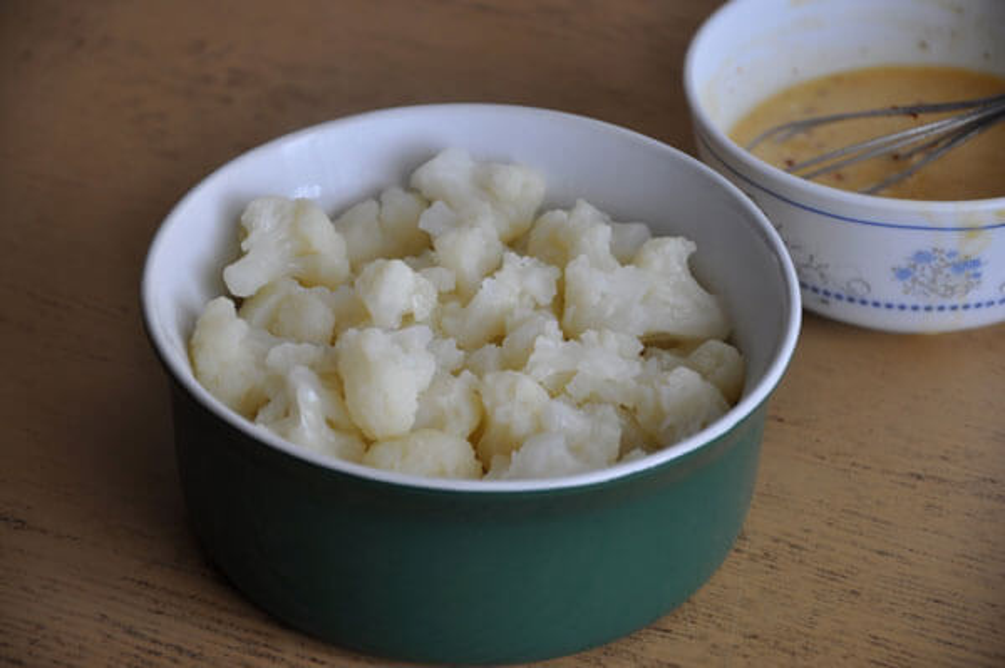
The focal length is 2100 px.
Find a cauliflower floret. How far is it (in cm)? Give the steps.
Pixel: (644, 297)
Endpoints: (565, 292), (717, 302)
Span in the image = √((717 − 565)² + (302 − 292)²) = 152 px
Real span ≈ 4.7 cm
Distance = focal length × real span / span in the image = 2100 × 4.7 / 152 = 64.9 cm
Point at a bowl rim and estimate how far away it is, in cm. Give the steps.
Pixel: (481, 484)
Endpoints: (144, 318), (798, 328)
Span in the image = √((798 − 144)² + (328 − 318)²) = 654 px
Real span ≈ 18.0 cm
Distance = focal length × real span / span in the image = 2100 × 18.0 / 654 = 57.8 cm
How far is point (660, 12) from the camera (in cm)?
89.7
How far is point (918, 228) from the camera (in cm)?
67.2
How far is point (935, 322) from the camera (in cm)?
69.9
